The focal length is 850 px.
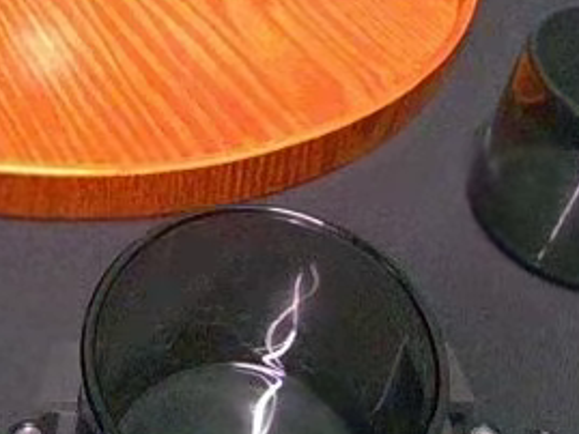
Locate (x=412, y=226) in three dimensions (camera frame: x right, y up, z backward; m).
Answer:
(0.037, -0.002, -0.267)

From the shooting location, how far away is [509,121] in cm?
25.1

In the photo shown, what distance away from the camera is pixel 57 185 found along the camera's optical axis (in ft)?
0.764

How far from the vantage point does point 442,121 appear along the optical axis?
11.96 inches

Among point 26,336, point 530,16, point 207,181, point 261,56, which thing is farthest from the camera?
point 530,16

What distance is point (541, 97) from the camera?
0.233 metres

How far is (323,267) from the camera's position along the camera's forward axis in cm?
18.9

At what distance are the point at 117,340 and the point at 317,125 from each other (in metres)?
0.126

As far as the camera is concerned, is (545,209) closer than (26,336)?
No

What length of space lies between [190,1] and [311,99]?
0.071 meters

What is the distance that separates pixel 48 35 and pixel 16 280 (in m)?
0.107

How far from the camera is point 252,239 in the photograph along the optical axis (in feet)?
0.616

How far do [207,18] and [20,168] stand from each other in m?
0.117

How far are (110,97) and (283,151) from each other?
0.066 meters

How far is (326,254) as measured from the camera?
0.617ft

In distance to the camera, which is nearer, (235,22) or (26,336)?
(26,336)

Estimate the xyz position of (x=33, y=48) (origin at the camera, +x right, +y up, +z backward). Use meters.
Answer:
(-0.091, 0.059, -0.289)

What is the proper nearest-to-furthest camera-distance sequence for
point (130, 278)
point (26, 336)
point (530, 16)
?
point (130, 278), point (26, 336), point (530, 16)

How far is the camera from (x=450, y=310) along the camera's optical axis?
0.812 ft

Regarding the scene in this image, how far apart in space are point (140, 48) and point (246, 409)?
0.494 feet

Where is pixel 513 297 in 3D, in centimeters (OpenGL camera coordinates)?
(6.4, -2.3, -25.4)

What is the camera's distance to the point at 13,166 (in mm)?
229

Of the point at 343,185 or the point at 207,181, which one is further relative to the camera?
the point at 343,185
